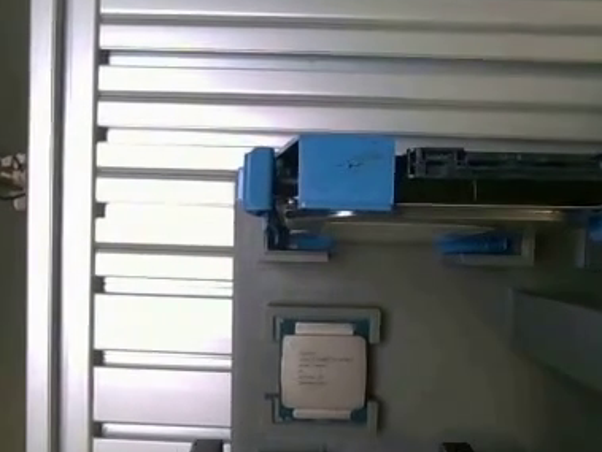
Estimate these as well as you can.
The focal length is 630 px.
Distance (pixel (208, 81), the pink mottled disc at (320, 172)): Not visible
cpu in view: Yes
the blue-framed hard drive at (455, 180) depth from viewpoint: 176 millimetres
